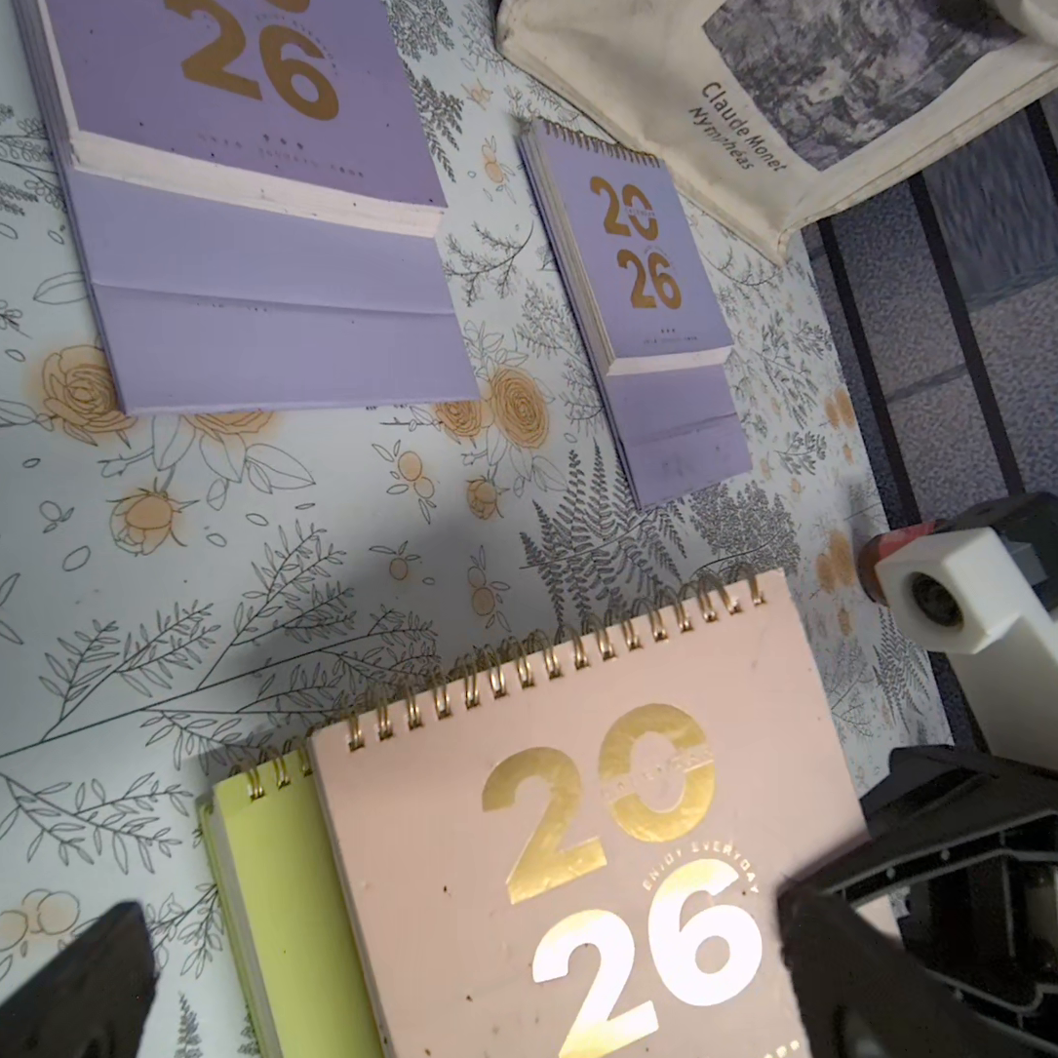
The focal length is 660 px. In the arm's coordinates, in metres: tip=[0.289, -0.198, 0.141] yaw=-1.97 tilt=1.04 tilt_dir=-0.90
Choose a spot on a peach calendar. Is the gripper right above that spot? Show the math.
Peach calendar: pixel (586, 885)
Going straight down, the gripper lands at: (183, 885)
Offset right in the picture ≈ 0.082 m
Offset up in the picture ≈ 0.000 m
Picture right, in the arm's axes = (cos(yaw), sin(yaw)) = (cos(-1.97), sin(-1.97)) = (-0.389, -0.921)
Picture up, in the arm's axes = (-sin(yaw), cos(yaw)) = (0.921, -0.389)
Move = offset right × picture right + offset up × picture up = 0.082 × (-0.389, -0.921) + 0.000 × (0.921, -0.389) = (-0.032, -0.076) m
Target = tip + move = (0.289, -0.198) + (-0.032, -0.076) = (0.257, -0.274) m
Length of the move = √((-0.032)² + (-0.076)²) = 0.082 m
Lined up (within 0.02 m)? 0.082 ≥ 0.02, so no
